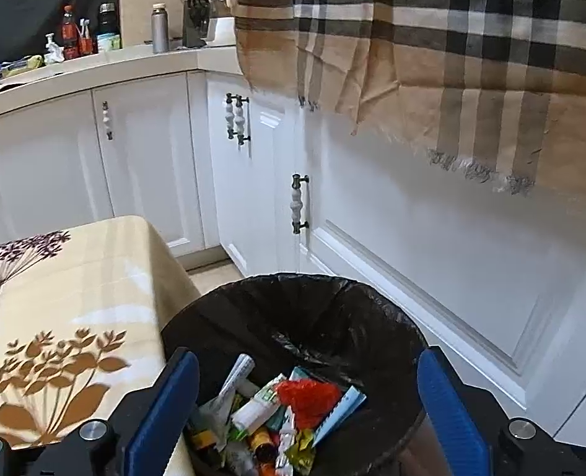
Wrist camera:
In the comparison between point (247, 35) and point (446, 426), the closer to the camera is point (446, 426).
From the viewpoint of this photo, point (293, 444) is 14.2 inches away.
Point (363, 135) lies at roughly 20.2 inches from the camera.
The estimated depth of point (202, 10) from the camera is 49.3 inches.
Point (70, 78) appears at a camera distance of 34.4 inches.
